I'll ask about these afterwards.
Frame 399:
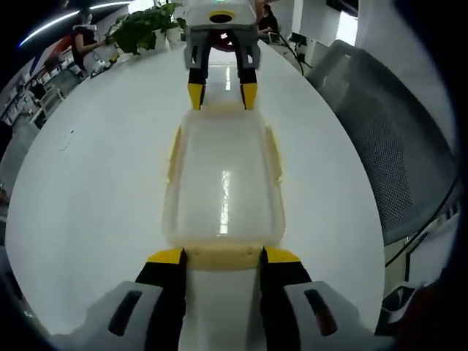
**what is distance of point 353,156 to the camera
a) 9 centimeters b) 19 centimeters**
b

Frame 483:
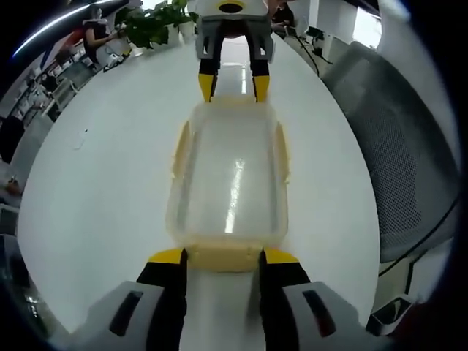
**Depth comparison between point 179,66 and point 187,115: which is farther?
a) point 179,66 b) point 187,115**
a

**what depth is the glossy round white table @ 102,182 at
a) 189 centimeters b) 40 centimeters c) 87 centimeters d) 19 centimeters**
d

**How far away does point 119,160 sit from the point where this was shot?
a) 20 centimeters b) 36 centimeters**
a

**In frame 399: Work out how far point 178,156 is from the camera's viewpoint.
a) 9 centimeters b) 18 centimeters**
b

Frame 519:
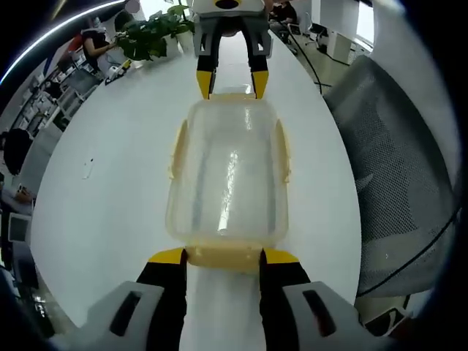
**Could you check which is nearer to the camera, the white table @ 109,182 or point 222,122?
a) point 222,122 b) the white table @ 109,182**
a

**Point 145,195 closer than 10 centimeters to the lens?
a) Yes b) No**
b

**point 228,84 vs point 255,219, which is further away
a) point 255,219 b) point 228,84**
b

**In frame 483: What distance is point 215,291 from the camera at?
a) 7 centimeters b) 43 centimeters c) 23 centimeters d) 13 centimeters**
d

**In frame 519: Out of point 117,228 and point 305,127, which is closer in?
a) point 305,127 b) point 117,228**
b

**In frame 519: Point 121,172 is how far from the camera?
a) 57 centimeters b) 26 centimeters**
b

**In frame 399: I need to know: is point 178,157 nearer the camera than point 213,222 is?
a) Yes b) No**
b

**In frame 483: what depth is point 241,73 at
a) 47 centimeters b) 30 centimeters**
b

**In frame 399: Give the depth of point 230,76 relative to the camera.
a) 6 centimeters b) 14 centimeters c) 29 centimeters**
c

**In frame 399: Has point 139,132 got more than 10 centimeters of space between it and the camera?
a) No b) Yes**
b

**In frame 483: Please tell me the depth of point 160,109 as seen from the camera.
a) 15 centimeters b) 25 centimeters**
b

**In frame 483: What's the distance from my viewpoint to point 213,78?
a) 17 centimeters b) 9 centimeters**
a

